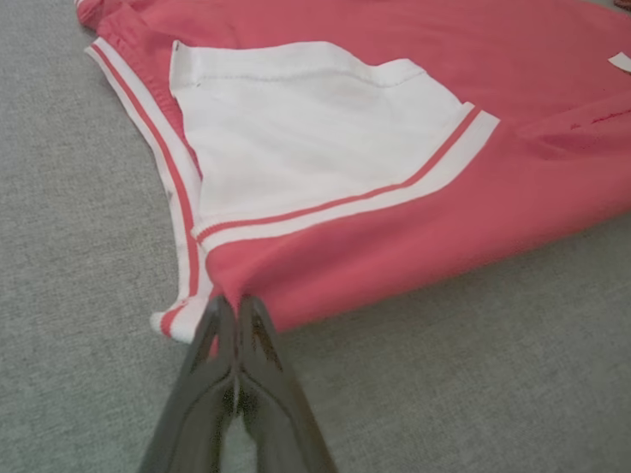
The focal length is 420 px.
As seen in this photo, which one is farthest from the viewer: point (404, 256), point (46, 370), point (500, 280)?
point (500, 280)

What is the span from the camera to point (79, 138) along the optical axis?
162mm

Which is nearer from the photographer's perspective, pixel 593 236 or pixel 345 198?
pixel 345 198

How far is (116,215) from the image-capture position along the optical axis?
0.143 m

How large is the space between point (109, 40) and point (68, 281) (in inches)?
5.68

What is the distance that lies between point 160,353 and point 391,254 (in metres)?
0.082

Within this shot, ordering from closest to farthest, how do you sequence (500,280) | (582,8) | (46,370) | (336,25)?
(46,370) → (500,280) → (336,25) → (582,8)

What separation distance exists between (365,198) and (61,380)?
0.397 ft

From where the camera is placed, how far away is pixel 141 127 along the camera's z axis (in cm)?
17.3

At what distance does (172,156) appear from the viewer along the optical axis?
0.544 feet

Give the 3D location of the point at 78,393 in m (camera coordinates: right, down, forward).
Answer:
(-0.065, 0.043, 0.102)

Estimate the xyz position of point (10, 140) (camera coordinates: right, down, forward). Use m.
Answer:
(-0.122, -0.040, 0.152)

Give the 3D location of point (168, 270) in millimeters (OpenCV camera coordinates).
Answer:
(-50, 11, 136)

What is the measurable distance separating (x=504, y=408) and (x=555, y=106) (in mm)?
187

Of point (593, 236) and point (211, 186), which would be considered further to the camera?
point (593, 236)

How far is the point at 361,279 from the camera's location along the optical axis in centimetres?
13.7

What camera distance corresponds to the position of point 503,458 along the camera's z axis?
0.135 m

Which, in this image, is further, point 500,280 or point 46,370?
point 500,280

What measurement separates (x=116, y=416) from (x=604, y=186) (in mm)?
220

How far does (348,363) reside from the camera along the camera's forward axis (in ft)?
0.446

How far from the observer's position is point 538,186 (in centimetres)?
19.6

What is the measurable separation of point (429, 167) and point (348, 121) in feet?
0.139

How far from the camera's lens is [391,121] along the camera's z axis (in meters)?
0.210
